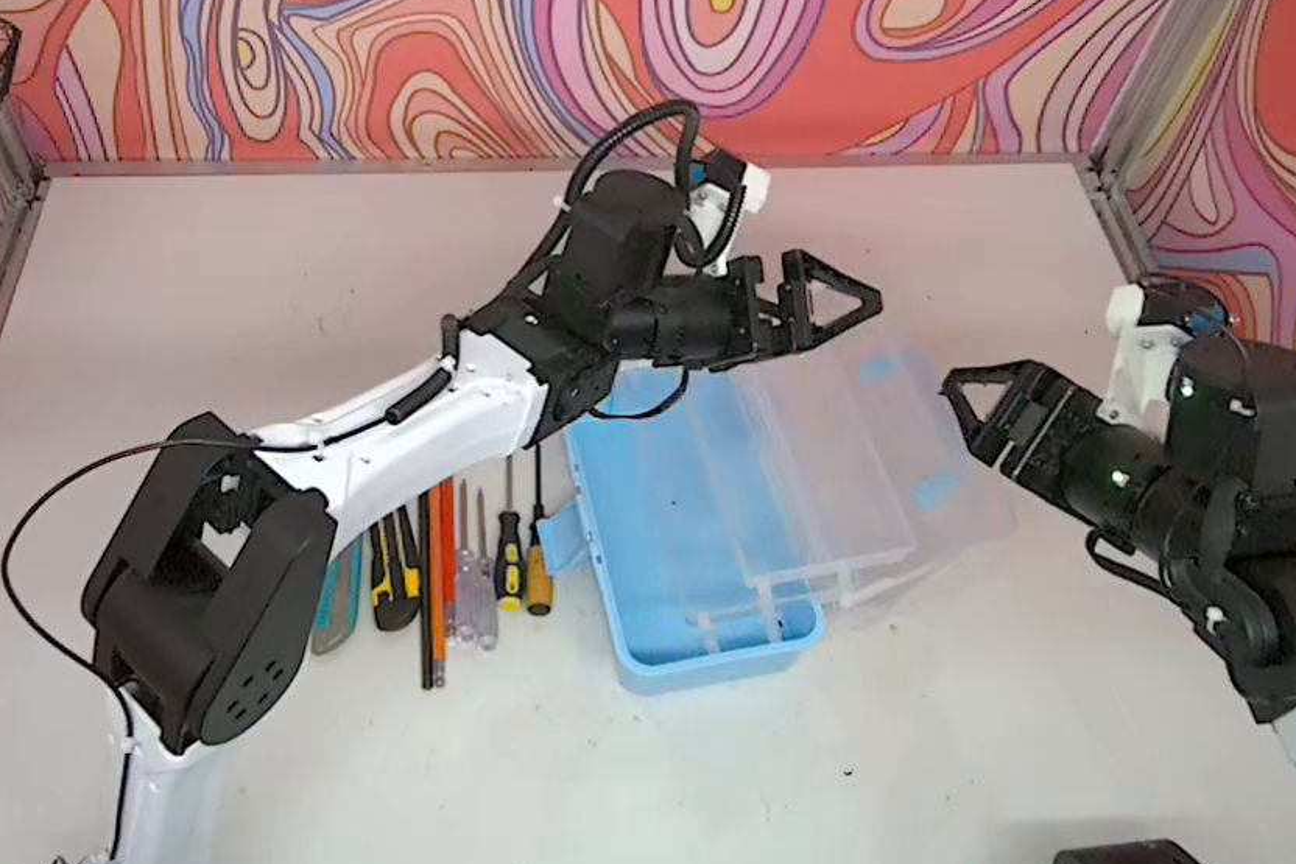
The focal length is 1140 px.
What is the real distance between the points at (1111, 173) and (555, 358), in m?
0.91
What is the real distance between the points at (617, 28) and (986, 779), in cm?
74.0
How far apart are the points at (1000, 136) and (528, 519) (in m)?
0.72
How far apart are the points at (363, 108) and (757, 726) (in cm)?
72.3
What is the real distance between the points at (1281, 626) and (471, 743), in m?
0.56
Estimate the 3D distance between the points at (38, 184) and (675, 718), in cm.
86.7
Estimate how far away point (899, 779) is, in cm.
83.7
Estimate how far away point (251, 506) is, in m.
0.54
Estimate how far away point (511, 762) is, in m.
0.84
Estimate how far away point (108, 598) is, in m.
0.53
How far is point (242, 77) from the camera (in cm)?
119.5
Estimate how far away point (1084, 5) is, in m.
1.14
